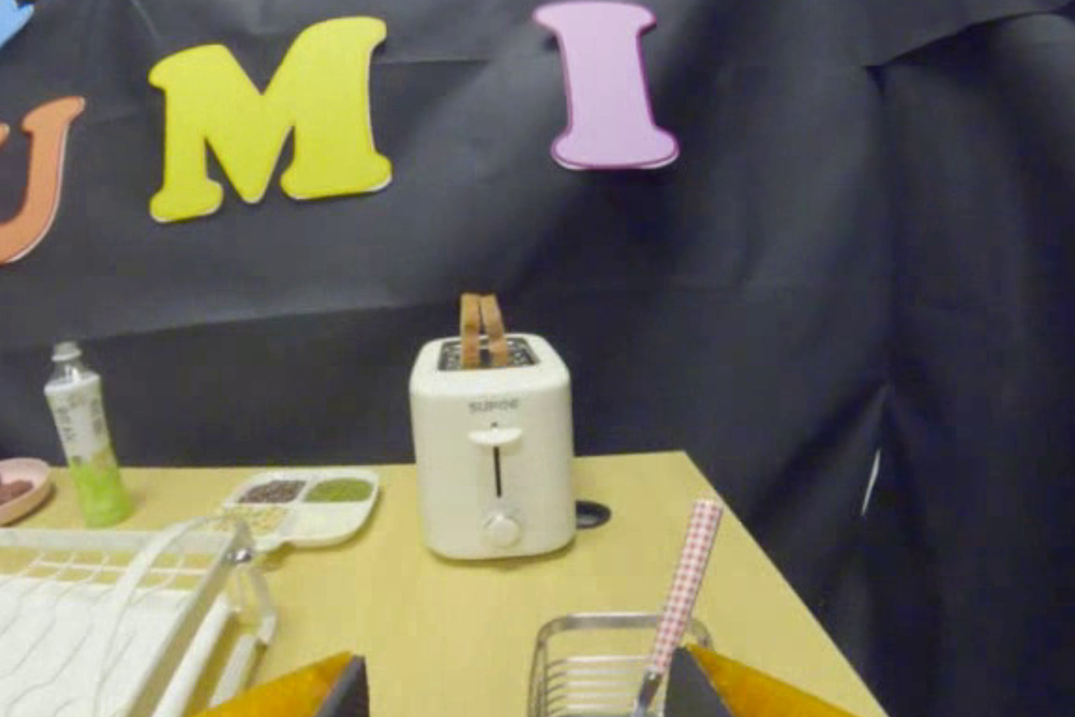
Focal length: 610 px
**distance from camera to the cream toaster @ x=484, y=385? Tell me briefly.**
The cream toaster @ x=484, y=385 lies at roughly 0.426m from the camera.

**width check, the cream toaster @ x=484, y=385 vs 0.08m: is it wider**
yes

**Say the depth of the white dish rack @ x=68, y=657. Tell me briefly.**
The distance from the camera to the white dish rack @ x=68, y=657 is 0.306m.

